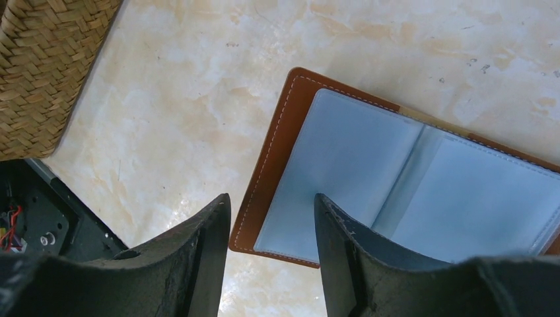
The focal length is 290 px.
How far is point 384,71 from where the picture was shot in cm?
15.6

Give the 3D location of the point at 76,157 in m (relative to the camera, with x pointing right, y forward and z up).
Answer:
(-0.188, 0.262, 0.003)

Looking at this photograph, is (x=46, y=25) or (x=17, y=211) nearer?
(x=46, y=25)

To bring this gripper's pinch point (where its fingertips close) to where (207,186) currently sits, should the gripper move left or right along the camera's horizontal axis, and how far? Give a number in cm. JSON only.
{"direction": "left", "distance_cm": 5.1}

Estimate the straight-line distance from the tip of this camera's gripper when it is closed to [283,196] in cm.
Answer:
0.7

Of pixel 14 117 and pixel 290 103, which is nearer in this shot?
pixel 290 103

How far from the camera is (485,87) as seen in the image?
0.461 ft

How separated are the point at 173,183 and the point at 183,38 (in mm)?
108

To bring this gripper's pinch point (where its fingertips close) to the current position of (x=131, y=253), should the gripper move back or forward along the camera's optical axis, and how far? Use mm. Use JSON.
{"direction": "back", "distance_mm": 74}

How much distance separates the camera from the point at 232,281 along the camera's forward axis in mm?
221

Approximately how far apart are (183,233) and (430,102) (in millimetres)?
137

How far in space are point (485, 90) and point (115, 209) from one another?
287 mm

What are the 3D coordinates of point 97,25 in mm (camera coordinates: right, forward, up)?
(-133, 205, 98)

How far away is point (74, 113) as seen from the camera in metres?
0.252

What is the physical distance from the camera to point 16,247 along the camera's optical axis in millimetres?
306

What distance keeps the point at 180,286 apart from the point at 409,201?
11.5cm

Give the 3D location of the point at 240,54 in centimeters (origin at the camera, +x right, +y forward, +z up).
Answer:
(-2.6, 18.5, 6.9)

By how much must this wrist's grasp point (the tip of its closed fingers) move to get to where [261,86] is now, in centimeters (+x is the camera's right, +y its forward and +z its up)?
(-0.8, 3.4, 6.8)

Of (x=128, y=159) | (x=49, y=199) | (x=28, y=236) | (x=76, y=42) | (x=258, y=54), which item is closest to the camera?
(x=258, y=54)

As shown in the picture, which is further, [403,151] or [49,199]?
[49,199]

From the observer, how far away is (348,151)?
0.138 metres

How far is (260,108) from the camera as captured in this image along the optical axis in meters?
0.186

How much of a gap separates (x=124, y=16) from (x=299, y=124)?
174 mm

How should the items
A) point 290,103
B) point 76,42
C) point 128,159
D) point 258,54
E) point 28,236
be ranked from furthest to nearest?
1. point 28,236
2. point 128,159
3. point 76,42
4. point 258,54
5. point 290,103

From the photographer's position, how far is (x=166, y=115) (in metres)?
0.215

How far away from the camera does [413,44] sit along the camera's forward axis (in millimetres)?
148

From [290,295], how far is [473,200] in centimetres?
13.5
